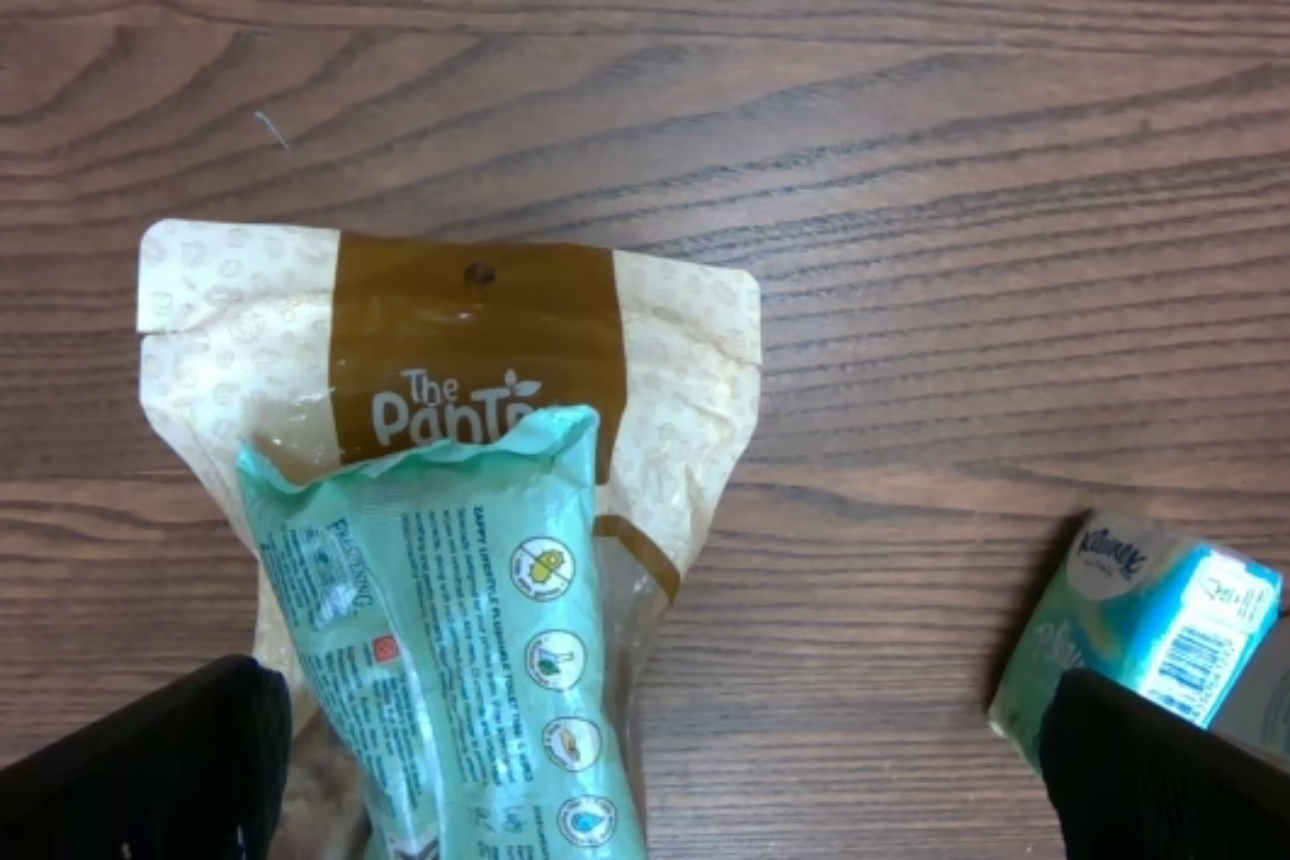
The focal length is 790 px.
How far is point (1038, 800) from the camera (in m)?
0.249
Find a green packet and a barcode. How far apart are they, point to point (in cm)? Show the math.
Green packet: at (426, 547), depth ≈ 15.7 cm
Barcode: at (1194, 674), depth ≈ 19.0 cm
Difference in the image plane ≈ 18.0 cm
Depth difference = 19.0 - 15.7 = 3.3 cm
Total distance = √(difference in the image plane² + depth difference²) = √(18.0² + 3.3²) = 18.3 cm
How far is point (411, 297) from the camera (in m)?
0.188
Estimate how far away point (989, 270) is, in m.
0.232
